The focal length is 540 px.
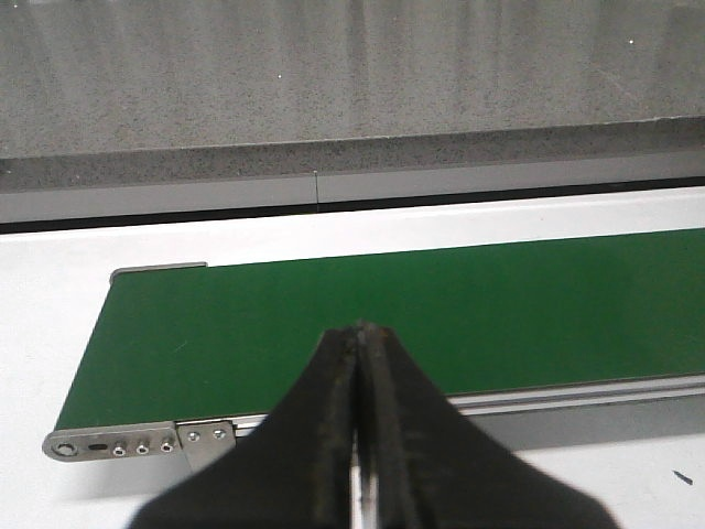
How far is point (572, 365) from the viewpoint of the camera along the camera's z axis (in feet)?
1.20

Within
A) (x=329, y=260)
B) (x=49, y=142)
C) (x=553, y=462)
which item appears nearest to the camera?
(x=553, y=462)

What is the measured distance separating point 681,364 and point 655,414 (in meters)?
0.07

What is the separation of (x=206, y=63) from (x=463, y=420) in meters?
0.78

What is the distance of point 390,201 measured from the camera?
651 mm

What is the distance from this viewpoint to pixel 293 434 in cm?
7.1

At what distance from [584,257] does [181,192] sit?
0.42m

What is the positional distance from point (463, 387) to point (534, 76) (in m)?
0.49

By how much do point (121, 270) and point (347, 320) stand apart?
7.81 inches

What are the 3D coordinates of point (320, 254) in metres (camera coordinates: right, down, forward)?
(-0.036, 0.013, 0.582)

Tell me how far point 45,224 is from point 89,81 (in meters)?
0.21

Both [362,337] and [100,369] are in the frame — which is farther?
[100,369]

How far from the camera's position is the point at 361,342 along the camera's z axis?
103mm

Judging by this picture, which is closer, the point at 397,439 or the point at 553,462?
the point at 397,439

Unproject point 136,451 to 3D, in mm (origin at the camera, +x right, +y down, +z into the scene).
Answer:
(-136, 131, 343)

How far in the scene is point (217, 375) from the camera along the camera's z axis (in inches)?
14.52

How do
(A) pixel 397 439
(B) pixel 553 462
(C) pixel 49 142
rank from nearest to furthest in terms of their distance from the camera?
(A) pixel 397 439, (B) pixel 553 462, (C) pixel 49 142

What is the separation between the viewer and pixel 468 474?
0.197 ft

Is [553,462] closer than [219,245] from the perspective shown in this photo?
Yes

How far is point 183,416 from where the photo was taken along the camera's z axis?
34.4 cm

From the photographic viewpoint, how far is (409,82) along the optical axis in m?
0.70

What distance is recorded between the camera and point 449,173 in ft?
2.06

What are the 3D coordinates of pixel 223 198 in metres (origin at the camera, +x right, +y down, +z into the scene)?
(-0.150, -0.050, 0.624)
